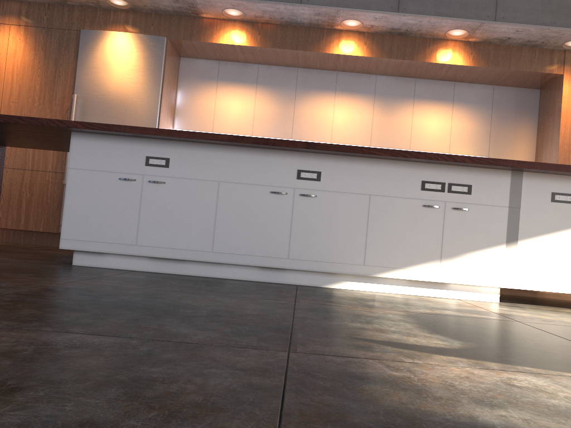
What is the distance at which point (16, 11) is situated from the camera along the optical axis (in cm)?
553

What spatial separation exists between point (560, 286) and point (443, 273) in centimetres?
81

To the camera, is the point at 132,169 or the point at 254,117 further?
the point at 254,117

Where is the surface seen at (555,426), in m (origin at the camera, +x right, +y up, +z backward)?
(0.45, -0.37, -0.90)

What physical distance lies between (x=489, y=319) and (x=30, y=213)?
16.4 ft

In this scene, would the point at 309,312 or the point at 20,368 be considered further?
the point at 309,312

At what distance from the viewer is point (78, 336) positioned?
1279 mm

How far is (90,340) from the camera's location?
49.3 inches

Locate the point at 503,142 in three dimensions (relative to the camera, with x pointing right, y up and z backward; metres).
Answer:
(2.43, 1.01, -6.07)

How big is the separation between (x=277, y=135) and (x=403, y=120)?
157cm

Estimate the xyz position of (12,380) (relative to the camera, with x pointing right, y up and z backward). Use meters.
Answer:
(-0.53, -0.28, -0.89)

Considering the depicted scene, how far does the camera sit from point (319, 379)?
107cm

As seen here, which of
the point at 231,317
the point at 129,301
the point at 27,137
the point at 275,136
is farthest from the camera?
the point at 275,136

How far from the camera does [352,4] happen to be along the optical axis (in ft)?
16.6

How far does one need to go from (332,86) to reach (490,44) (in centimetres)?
187

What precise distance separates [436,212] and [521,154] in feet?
10.9

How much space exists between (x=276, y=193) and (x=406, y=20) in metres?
2.96

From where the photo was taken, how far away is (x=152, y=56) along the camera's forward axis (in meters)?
5.47

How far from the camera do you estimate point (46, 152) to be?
216 inches

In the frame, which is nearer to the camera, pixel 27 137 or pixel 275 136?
pixel 27 137

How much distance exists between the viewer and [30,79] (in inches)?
217

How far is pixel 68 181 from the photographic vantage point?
3.36 meters

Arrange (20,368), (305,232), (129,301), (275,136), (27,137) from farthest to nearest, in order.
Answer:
(275,136), (27,137), (305,232), (129,301), (20,368)
